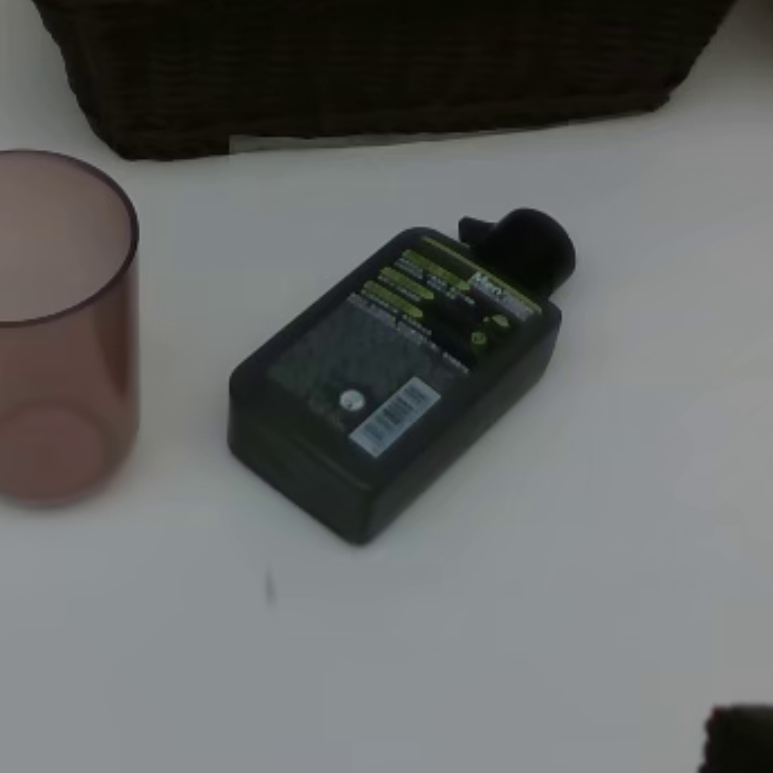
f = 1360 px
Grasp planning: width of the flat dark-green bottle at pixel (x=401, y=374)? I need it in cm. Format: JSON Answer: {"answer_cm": 7}
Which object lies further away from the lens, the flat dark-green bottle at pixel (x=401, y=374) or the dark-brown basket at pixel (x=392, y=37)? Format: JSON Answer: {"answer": "dark-brown basket"}
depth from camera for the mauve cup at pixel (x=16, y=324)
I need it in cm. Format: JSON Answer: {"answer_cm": 36}
